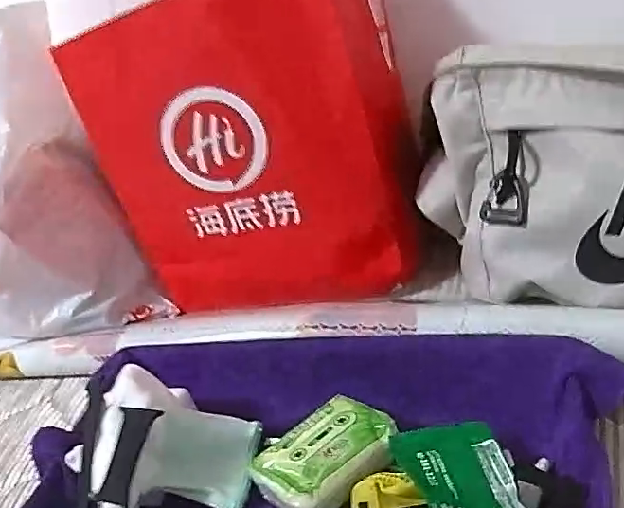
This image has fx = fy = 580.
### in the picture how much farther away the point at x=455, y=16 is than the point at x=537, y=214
Roughly 89 millimetres.

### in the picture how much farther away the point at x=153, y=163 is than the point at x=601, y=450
Roughly 201 millimetres.

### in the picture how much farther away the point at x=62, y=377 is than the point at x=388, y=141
Roughly 93 millimetres.

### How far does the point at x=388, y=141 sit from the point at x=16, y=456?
Roughly 397 millimetres.

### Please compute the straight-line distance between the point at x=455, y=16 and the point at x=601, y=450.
Roughly 353 millimetres.

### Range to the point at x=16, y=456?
Roughly 438 millimetres.

